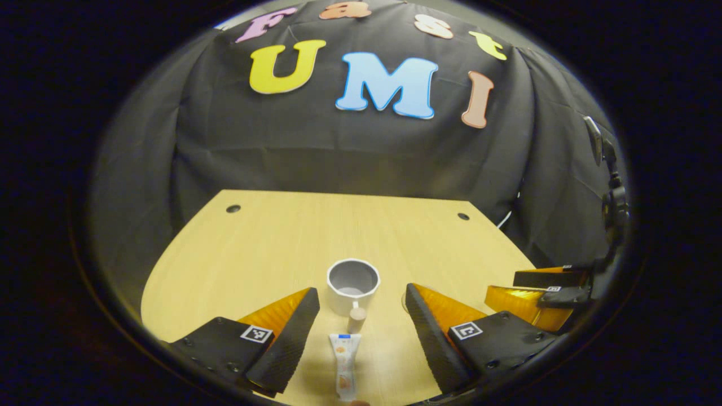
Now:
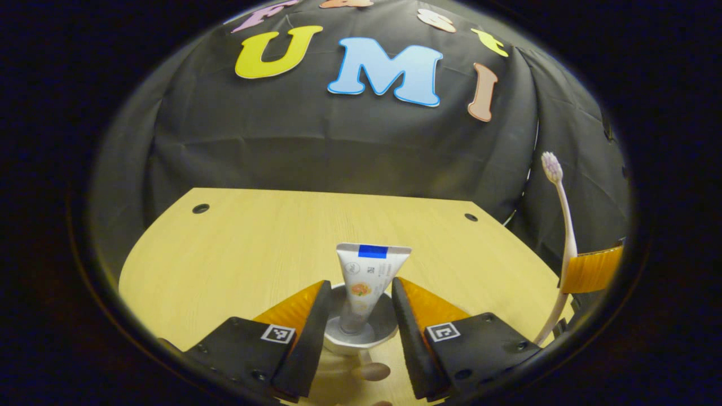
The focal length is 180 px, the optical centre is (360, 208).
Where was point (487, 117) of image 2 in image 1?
[482, 124]
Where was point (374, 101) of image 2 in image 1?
[376, 115]
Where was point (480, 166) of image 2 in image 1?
[475, 169]
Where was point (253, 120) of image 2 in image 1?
[272, 133]
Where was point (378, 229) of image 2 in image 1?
[381, 228]
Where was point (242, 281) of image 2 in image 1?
[275, 263]
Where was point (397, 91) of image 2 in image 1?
[395, 106]
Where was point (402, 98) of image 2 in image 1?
[400, 112]
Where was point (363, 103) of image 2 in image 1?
[367, 118]
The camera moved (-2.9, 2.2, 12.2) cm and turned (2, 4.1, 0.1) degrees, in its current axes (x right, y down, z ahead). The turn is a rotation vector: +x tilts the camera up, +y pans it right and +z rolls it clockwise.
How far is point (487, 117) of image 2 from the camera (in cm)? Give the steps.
In image 1: (482, 124)
Lens distortion: too large to triangulate
Depth ≈ 51.5 cm
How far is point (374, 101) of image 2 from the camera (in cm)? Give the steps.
In image 1: (376, 115)
Lens distortion: too large to triangulate
Depth ≈ 51.1 cm
